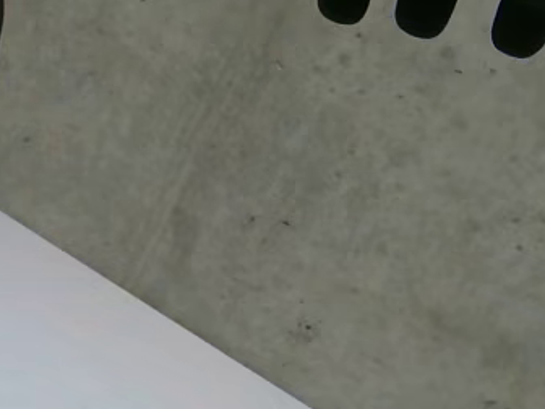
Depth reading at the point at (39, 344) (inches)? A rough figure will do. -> The depth is 22 inches.
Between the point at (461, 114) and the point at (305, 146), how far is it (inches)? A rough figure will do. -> It comes to 6 inches.
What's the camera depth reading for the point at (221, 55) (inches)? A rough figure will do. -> 29 inches from the camera.
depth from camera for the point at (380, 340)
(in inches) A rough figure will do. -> I'd estimate 27 inches.
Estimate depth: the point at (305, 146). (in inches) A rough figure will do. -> The point at (305, 146) sits about 28 inches away.
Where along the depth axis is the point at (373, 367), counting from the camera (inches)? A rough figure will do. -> Roughly 27 inches from the viewpoint.
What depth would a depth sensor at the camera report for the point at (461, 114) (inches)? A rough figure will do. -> Around 26 inches.
